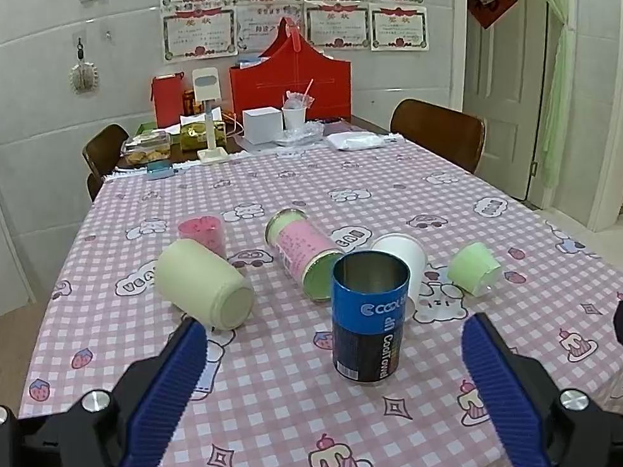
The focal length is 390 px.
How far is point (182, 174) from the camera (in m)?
0.875
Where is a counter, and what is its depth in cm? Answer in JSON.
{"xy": [267, 433], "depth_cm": 29.4}
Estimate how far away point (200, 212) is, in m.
0.687
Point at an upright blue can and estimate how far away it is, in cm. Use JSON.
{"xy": [371, 317], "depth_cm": 30.5}
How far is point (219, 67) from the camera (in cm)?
134.5
